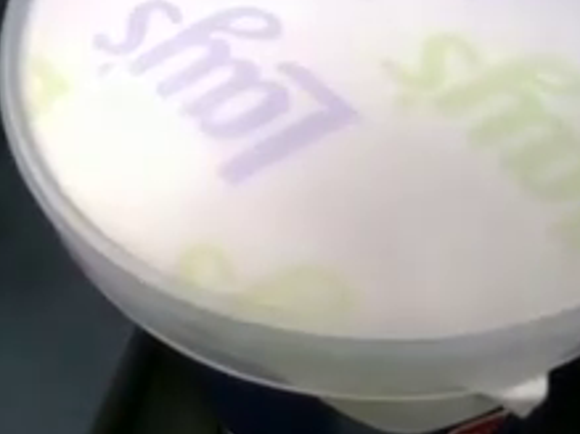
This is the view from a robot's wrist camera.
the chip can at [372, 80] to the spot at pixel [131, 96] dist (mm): 20
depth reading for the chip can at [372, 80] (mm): 74
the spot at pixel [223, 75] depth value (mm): 75
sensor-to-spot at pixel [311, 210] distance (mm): 69
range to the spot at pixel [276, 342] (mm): 66
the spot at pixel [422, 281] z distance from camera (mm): 67
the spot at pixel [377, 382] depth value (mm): 68
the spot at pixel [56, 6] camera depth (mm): 79
